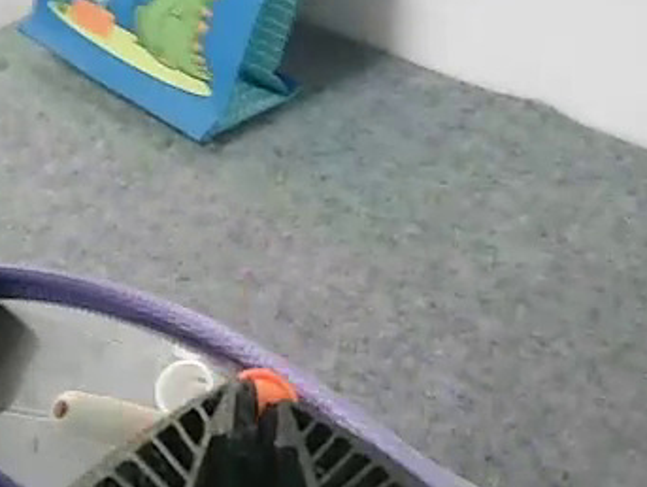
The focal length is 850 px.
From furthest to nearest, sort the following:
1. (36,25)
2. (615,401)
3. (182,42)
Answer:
(36,25) → (182,42) → (615,401)

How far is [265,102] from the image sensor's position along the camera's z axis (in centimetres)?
47.6

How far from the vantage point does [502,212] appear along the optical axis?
406mm

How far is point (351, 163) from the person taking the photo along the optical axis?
1.436ft

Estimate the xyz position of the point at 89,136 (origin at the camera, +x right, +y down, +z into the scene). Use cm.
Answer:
(-12.8, -5.8, 46.7)

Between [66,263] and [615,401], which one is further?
[66,263]

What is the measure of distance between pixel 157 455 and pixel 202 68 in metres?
0.385

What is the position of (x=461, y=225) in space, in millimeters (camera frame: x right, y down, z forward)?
(65, -8, 401)

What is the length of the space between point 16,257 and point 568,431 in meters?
0.260

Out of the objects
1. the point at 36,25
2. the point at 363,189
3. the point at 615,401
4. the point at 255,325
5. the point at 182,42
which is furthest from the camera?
the point at 36,25

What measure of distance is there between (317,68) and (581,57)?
0.490 feet

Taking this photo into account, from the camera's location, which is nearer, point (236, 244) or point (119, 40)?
point (236, 244)

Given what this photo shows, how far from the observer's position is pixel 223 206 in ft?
1.379

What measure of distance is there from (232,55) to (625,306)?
24.4 cm

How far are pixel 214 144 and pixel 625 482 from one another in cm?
26.3

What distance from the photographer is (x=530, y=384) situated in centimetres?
33.8

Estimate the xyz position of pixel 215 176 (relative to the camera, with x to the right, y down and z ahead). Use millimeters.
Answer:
(-55, -34, 437)

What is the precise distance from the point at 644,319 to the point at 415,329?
95mm

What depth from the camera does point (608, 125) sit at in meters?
0.487

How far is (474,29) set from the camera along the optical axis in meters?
0.515

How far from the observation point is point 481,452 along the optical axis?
1.042 feet

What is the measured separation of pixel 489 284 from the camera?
37.5cm

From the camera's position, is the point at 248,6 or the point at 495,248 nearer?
the point at 495,248
